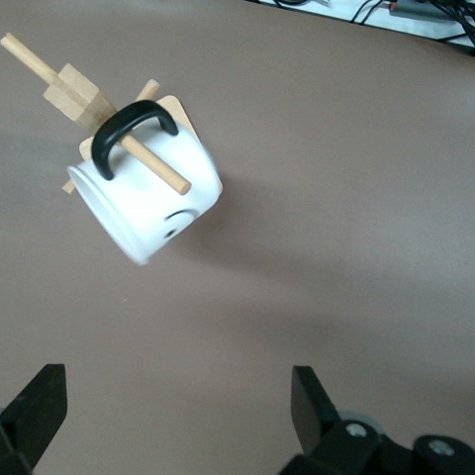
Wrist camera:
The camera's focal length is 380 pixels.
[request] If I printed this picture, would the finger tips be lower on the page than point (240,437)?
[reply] No.
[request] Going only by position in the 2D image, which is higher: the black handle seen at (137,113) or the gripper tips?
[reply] The black handle seen at (137,113).
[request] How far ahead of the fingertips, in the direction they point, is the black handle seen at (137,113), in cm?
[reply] Approx. 8.7 centimetres.
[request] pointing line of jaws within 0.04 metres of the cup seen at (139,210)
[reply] No.
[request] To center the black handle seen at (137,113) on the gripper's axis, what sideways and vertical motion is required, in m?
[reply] Left by 0.031 metres; up by 0.135 metres.
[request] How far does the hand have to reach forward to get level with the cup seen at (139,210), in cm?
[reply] Approx. 12.4 centimetres.
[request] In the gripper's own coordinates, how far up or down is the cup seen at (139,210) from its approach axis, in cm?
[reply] Up by 7.5 centimetres.
